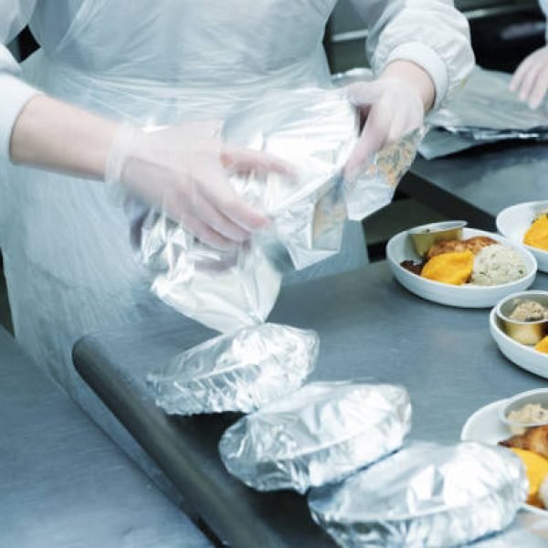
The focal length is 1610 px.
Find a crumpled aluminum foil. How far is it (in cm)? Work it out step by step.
Position in the image: (282, 201)
Opposite edges: (175, 308), (356, 110)
Span in pixels = √((356 - 175)² + (308 - 110)²) = 268 px
Real span ≈ 29.2 cm
Distance = focal length × real span / span in pixels = 1610 × 29.2 / 268 = 175.4 cm
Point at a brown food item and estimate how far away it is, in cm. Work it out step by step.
Position in the image: (460, 246)
Opposite edges: (426, 252), (495, 241)
Span in pixels = √((495 - 426)² + (252 - 241)²) = 70 px
Real span ≈ 8.3 cm
Distance = focal length × real span / span in pixels = 1610 × 8.3 / 70 = 190.9 cm
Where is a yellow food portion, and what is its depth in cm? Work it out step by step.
Position in the image: (449, 268)
Opposite edges: (421, 272), (473, 263)
Span in pixels = √((473 - 421)² + (272 - 263)²) = 53 px
Real span ≈ 6.2 cm
Distance = focal length × real span / span in pixels = 1610 × 6.2 / 53 = 188.3 cm
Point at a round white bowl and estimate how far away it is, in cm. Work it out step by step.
Position in the image: (448, 290)
Opposite edges: (390, 267), (531, 283)
Span in pixels = √((531 - 390)² + (283 - 267)²) = 142 px
Real span ≈ 16.4 cm
Distance = focal length × real span / span in pixels = 1610 × 16.4 / 142 = 185.9 cm
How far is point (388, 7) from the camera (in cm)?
210.4
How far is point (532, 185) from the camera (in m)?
2.215
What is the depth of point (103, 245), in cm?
199.3
